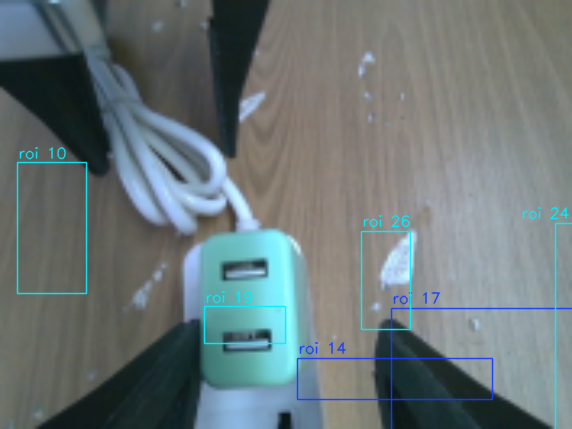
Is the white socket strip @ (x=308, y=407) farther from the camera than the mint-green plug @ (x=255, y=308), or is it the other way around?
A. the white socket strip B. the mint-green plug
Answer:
A. the white socket strip
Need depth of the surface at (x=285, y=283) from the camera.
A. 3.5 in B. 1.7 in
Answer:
A. 3.5 in
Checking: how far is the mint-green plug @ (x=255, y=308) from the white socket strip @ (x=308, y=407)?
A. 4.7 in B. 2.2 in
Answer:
B. 2.2 in
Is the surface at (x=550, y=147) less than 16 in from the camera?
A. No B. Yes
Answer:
B. Yes
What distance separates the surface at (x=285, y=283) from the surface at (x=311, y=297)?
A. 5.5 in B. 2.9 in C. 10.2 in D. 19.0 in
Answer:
B. 2.9 in
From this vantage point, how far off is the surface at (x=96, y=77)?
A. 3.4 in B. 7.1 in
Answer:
B. 7.1 in
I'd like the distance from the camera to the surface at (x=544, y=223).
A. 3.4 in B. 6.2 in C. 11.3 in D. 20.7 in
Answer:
B. 6.2 in
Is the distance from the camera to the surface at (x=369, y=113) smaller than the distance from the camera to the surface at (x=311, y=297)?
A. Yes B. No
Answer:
B. No
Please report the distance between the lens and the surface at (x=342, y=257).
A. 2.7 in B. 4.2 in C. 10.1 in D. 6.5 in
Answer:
D. 6.5 in
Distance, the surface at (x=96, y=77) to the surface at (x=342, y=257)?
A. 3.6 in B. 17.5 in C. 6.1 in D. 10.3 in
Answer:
C. 6.1 in
